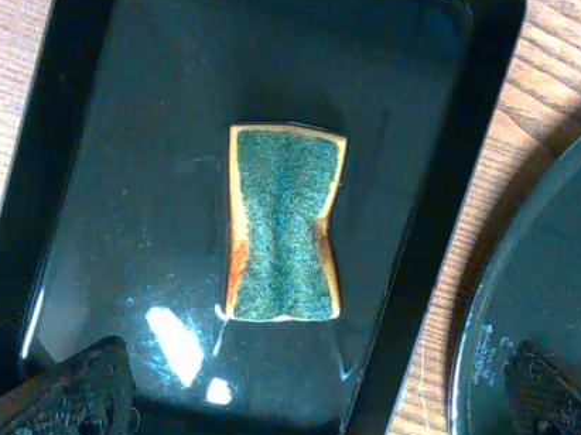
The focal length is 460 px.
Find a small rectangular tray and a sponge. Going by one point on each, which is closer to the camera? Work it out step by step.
Small rectangular tray: pixel (33, 158), depth ≈ 19.5 cm
Sponge: pixel (286, 222), depth ≈ 22.0 cm
Comparison: 19.5 < 22.0
Answer: small rectangular tray
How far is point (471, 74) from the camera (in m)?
0.234
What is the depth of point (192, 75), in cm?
22.5
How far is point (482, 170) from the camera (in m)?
0.247
